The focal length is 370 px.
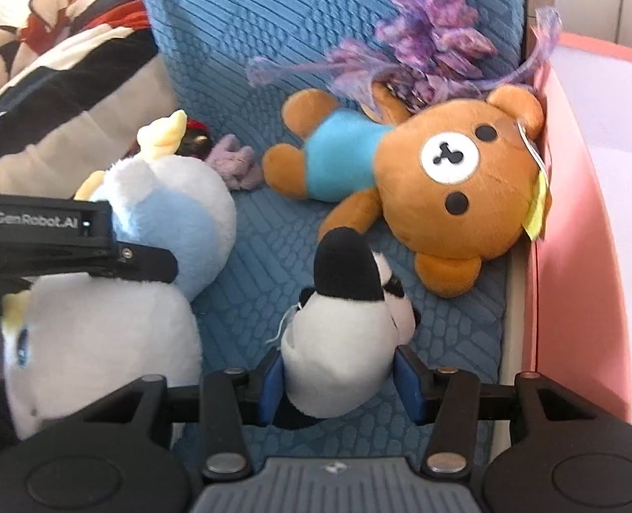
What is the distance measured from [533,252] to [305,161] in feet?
0.604

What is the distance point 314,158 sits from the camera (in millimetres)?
287

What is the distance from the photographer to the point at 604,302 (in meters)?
0.096

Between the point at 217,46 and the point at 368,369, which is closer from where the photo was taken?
the point at 368,369

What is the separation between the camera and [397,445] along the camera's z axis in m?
0.179

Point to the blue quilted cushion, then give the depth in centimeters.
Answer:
(332, 18), 27.1 centimeters

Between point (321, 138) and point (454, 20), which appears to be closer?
point (454, 20)

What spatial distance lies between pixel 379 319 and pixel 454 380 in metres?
0.039

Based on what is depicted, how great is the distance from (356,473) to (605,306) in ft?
0.320

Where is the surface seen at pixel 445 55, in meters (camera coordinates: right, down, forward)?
(0.090, -0.145, 0.231)

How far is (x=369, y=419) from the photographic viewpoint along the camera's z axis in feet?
0.630

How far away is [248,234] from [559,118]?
240 mm

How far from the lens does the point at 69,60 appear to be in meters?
0.326

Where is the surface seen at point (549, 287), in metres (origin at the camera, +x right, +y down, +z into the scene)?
(0.116, 0.015, 0.163)

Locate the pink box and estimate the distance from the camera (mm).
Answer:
(580, 256), 126 mm

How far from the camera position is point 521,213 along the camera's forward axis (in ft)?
0.643

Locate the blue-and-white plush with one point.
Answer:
(114, 327)

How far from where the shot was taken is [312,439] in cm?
19.1

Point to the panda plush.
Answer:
[347,337]

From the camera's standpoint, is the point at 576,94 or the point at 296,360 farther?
the point at 576,94

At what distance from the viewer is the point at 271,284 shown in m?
0.269
